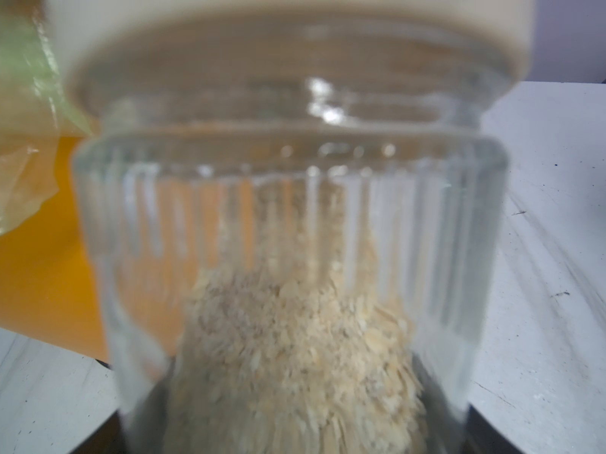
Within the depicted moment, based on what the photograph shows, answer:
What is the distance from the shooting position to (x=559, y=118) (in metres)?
0.327

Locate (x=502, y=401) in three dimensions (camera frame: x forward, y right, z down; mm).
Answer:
(184, 141, 115)

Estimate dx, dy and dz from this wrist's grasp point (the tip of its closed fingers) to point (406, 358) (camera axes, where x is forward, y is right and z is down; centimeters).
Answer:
(-4.9, 2.0, -2.7)

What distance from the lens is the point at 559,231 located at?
0.804ft

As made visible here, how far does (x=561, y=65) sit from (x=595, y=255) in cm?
34.3

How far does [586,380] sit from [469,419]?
0.646ft

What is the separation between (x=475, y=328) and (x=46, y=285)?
292mm

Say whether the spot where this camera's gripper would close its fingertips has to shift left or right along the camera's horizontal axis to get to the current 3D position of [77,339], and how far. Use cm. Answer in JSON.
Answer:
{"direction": "left", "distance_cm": 17.0}

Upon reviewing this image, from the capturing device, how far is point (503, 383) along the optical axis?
0.622ft

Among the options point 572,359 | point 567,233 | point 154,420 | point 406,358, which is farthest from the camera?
point 567,233

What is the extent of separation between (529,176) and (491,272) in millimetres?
133

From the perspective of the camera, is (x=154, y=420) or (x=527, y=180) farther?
(x=527, y=180)

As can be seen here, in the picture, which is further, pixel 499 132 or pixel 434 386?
pixel 499 132

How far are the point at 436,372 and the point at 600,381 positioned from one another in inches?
4.07

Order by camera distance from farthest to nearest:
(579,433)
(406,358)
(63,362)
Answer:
(63,362) → (579,433) → (406,358)

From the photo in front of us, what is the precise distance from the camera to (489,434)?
0.206 ft

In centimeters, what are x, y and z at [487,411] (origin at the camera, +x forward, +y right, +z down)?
(18.3, 12.9, 12.1)

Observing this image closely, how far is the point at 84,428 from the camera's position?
231 mm

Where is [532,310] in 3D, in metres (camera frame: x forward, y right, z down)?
(0.213, 0.188, 0.064)

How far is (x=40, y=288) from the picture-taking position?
0.465ft

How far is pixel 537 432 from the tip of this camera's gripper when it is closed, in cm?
19.0

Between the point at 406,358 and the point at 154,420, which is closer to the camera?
the point at 406,358

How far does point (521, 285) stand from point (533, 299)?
13 mm

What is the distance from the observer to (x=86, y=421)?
23.4 cm

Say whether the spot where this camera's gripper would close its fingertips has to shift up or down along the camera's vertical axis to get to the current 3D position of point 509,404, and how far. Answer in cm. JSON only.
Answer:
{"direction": "down", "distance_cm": 6.7}

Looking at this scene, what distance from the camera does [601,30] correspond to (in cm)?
35.8

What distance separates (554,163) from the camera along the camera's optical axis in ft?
0.950
